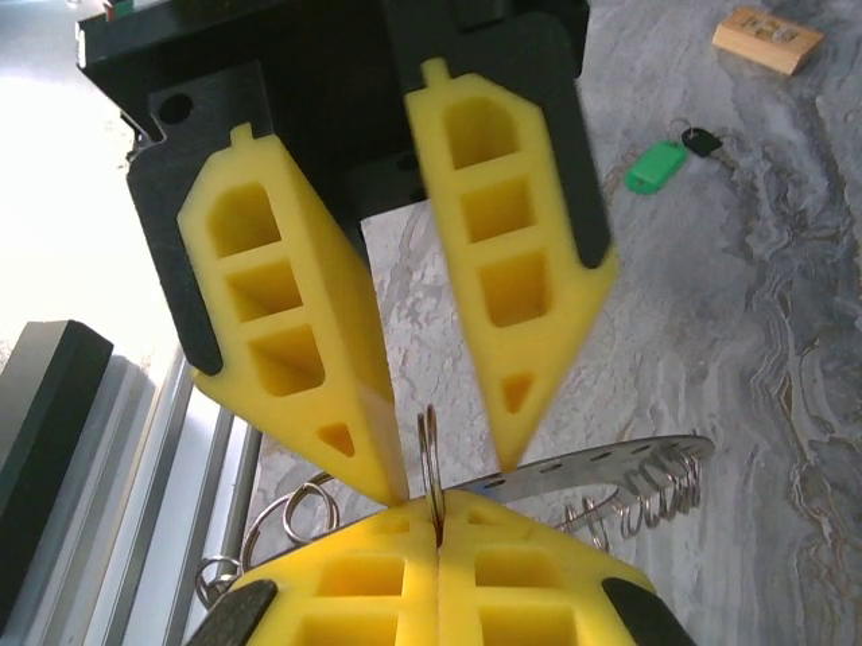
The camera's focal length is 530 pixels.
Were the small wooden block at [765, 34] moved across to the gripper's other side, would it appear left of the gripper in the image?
yes
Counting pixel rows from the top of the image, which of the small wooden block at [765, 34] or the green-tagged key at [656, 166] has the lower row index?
the small wooden block
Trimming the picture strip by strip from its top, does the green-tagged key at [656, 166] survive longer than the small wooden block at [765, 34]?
yes
